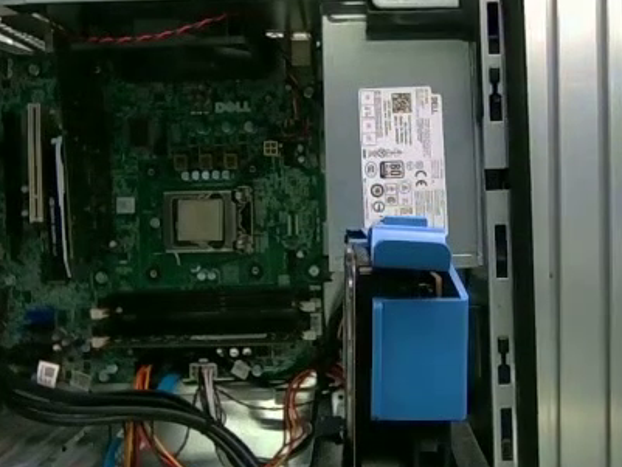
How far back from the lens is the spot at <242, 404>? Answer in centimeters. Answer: 45.3 cm.
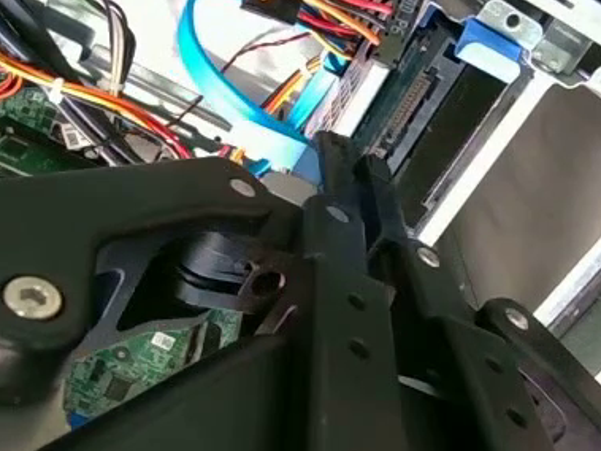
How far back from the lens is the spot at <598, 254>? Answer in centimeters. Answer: 18.0 cm.
